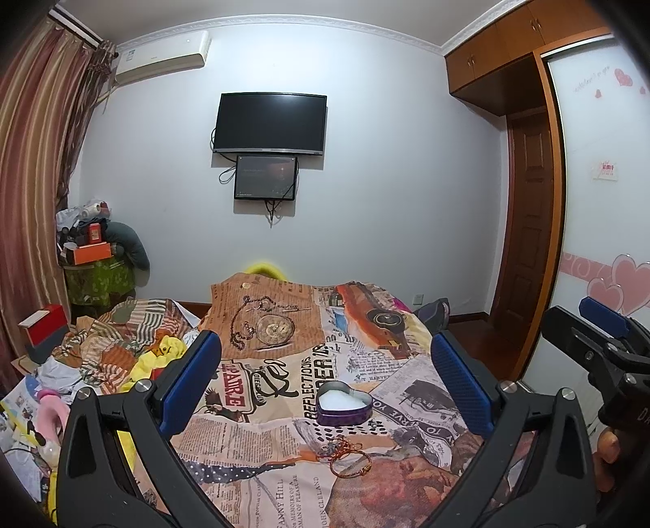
Question: How far off is pixel (518, 166) from pixel (367, 91)? Use centimetres.
Answer: The straight-line distance between pixel (367, 91) and pixel (518, 166) is 146 cm.

Question: Under 200 cm from the camera, pixel (235, 151)? (yes/no)
Answer: Yes.

Question: How far is pixel (295, 217) from where the picture was taken? Use centimetres.
Answer: The z-distance from the camera to pixel (295, 217) is 164 cm.

Question: Give the 3D distance separating pixel (235, 151) and pixel (435, 100). Use centimetres.
Answer: Going straight from pixel (235, 151) to pixel (435, 100) covers 161 cm.

Question: Give the depth of pixel (407, 318) relative to the camera. Use centimetres.
Answer: From where the picture was taken, pixel (407, 318) is about 93 cm away.

Question: Does the gap between the lens and pixel (518, 166) exceed 97 cm? (yes/no)
Answer: Yes.

Question: depth of pixel (219, 68)
Use centimetres.
Answer: The range from the camera to pixel (219, 68) is 130 cm.

Question: Estimate the distance from the camera to pixel (435, 100). Use centimetres.
Answer: The scene depth at pixel (435, 100) is 159 cm.

